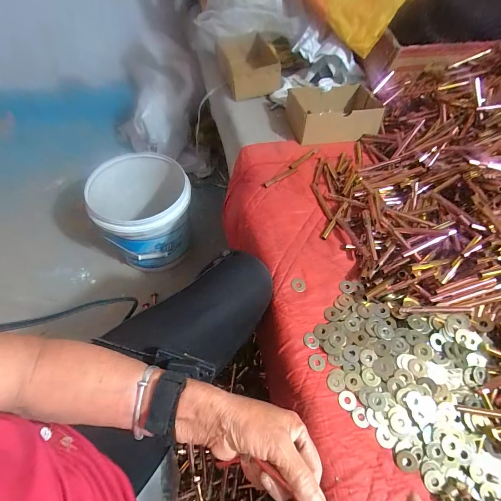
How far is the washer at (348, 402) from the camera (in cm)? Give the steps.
Endpoints: (347, 390), (347, 411)
Physical size ≈ 2.5 cm
Size in the image = 411 − 390 = 21 px
Focal length ≈ 300 px
Distance from the camera = focal length × physical size / size in the image = 300 × 2.5 / 21 = 35.7 cm
